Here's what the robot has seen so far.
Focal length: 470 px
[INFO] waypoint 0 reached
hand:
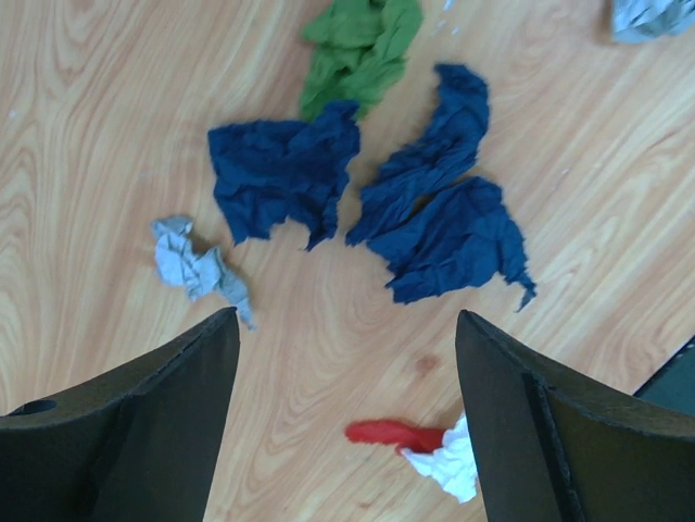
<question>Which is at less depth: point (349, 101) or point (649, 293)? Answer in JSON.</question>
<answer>{"result": "point (349, 101)"}</answer>
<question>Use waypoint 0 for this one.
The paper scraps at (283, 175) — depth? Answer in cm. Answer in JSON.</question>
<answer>{"result_cm": 24.0}</answer>
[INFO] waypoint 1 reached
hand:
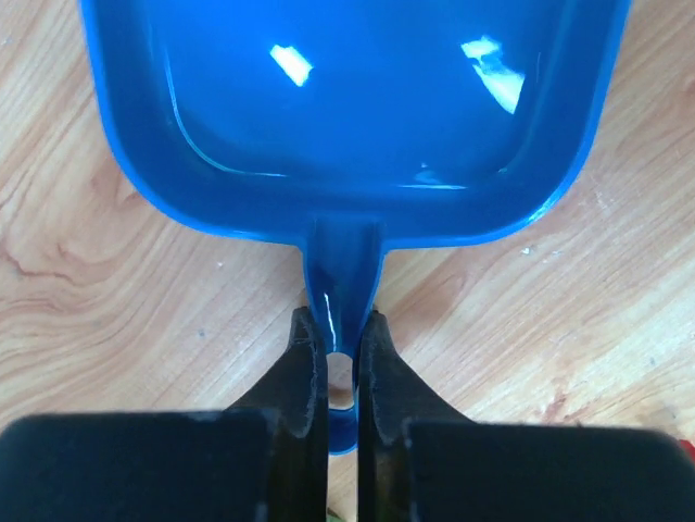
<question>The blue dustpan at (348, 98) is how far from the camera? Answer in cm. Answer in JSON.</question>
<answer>{"result_cm": 12.8}</answer>
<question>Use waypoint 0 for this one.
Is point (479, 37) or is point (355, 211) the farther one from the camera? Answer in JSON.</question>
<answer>{"result": "point (355, 211)"}</answer>
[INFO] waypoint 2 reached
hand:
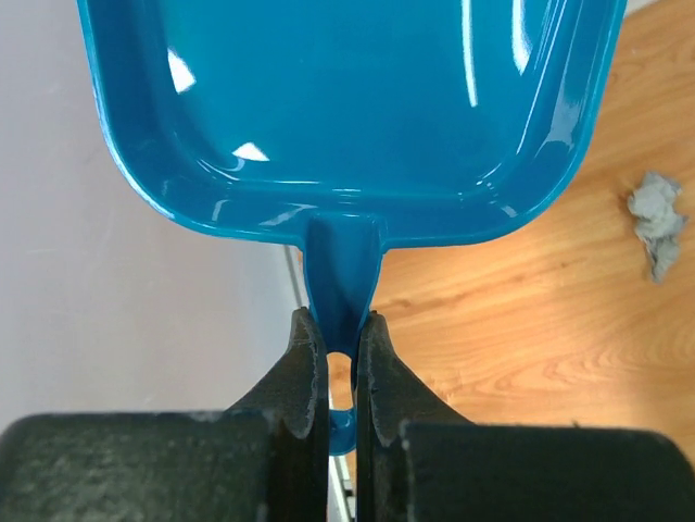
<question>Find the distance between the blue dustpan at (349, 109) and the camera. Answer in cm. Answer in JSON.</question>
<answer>{"result_cm": 12.3}</answer>
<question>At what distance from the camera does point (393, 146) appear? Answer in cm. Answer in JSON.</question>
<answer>{"result_cm": 12.7}</answer>
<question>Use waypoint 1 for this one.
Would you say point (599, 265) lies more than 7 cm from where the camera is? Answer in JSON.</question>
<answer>{"result": true}</answer>
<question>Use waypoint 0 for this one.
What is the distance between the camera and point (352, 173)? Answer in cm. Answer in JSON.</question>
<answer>{"result_cm": 25.1}</answer>
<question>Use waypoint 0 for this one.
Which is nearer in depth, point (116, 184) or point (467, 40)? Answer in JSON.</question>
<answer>{"result": "point (467, 40)"}</answer>
